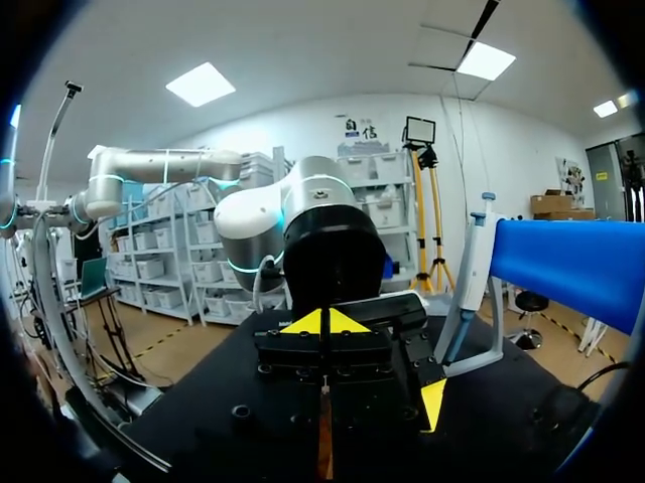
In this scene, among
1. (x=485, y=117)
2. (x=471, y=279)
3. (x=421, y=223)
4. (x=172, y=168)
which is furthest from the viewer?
(x=485, y=117)

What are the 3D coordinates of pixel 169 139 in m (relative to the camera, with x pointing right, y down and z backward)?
(-2.474, -1.509, -2.412)

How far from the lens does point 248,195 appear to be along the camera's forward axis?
283 millimetres

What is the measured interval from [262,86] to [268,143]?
0.742 metres

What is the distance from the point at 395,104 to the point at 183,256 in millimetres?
3370

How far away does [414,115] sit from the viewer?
2.164 metres

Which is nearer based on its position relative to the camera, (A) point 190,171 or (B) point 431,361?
(B) point 431,361

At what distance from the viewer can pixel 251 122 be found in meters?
2.397

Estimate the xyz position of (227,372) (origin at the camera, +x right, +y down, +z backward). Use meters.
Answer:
(-0.207, 0.286, -0.338)

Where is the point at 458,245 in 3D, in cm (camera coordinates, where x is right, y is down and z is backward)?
(154.0, 11.6, -216.4)

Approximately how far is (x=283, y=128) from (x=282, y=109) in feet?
0.981

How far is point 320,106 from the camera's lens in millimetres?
2287

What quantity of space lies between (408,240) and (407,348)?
2.179 m

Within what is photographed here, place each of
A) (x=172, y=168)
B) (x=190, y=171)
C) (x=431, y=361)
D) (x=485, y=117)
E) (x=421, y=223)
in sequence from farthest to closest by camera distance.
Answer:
1. (x=485, y=117)
2. (x=421, y=223)
3. (x=190, y=171)
4. (x=172, y=168)
5. (x=431, y=361)

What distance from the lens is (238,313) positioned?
1958 mm

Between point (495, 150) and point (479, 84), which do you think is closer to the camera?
point (479, 84)

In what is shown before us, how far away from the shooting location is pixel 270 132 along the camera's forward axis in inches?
93.42

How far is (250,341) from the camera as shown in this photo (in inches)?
18.85

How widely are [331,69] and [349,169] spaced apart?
115.7cm

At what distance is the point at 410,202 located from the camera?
6.607 feet

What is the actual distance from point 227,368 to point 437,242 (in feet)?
6.276

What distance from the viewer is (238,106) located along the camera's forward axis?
2.153m
